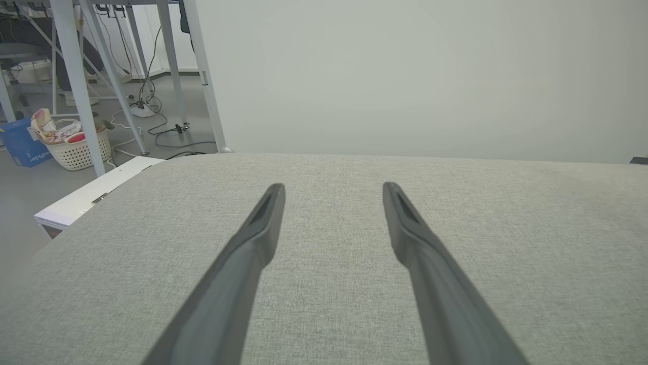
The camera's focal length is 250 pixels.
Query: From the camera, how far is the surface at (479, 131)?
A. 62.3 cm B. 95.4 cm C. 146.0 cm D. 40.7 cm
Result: A
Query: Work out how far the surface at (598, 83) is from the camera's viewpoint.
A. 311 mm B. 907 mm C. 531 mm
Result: C
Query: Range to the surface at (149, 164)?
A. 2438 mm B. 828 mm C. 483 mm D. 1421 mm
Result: B
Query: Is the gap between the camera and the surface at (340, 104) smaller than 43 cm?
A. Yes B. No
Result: B
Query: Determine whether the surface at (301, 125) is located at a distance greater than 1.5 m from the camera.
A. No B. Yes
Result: A
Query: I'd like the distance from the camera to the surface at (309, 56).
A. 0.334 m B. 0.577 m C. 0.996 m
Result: B
